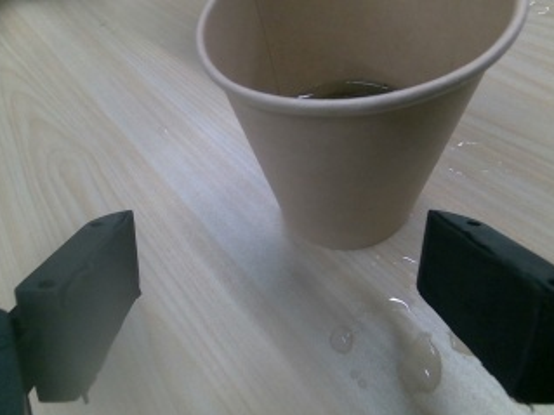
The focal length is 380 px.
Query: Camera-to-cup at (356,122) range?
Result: 3.1 inches.
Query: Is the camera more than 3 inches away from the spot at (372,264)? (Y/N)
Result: Y.
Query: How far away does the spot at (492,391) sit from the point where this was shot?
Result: 4.5 inches.
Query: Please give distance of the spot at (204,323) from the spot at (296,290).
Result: 1.4 inches.
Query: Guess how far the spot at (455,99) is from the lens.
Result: 3.2 inches.
